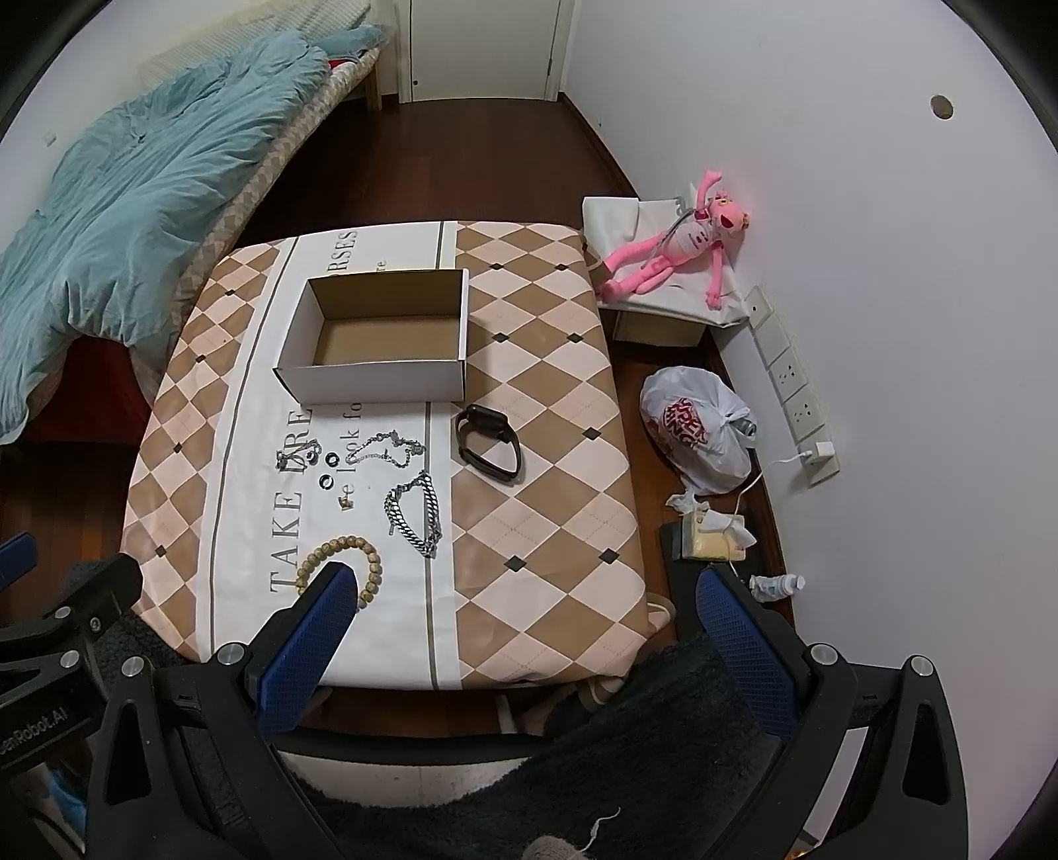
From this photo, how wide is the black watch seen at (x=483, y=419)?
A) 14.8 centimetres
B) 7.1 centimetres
B)
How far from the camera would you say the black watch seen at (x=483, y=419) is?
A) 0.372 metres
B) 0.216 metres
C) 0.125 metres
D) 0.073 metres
A)
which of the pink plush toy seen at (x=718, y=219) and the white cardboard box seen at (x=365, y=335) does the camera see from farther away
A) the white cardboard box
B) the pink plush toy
B)
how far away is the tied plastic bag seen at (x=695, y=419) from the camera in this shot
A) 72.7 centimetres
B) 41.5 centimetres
A)
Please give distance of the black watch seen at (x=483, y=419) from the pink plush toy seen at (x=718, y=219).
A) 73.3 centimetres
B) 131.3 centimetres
A)
